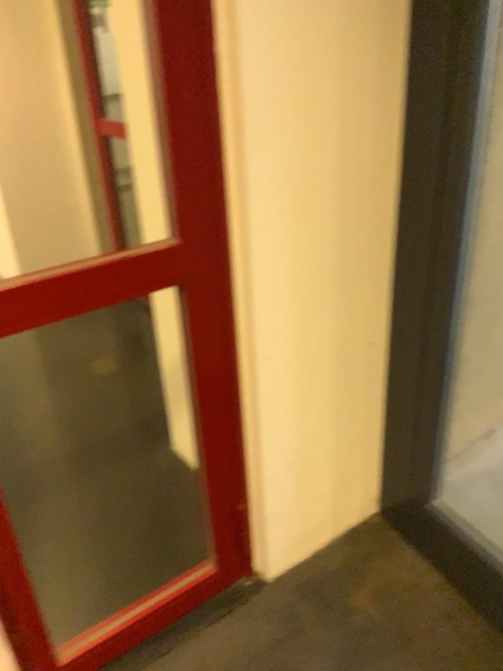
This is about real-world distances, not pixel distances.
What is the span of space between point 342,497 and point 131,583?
709mm

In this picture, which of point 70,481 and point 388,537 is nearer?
point 388,537

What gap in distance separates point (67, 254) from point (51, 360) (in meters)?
1.01

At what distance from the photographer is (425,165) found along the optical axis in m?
1.34

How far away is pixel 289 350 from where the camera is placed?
1522 mm

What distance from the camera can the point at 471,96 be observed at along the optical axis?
59.4 inches

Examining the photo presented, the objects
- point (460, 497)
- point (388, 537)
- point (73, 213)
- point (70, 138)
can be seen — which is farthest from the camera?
point (73, 213)

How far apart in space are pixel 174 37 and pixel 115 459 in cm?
167

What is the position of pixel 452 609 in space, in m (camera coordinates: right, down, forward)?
(0.57, 0.78, 1.66)

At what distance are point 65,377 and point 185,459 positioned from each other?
118 centimetres

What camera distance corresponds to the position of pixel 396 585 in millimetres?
1738

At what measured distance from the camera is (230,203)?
123cm

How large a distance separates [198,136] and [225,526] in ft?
3.54

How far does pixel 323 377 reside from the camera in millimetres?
1538

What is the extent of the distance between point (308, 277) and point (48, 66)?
2727 millimetres

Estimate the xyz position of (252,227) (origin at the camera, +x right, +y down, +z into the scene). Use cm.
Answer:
(0, -25, 131)

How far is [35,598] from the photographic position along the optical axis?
5.65 ft

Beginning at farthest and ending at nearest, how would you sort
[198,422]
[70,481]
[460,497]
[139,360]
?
[139,360]
[70,481]
[460,497]
[198,422]

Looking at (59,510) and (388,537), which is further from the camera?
(59,510)

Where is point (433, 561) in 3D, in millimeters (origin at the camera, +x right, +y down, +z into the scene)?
(541, 670, 1722)

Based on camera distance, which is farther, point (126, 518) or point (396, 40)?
point (126, 518)

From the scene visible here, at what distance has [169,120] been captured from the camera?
1212 mm

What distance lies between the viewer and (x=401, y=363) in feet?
5.37
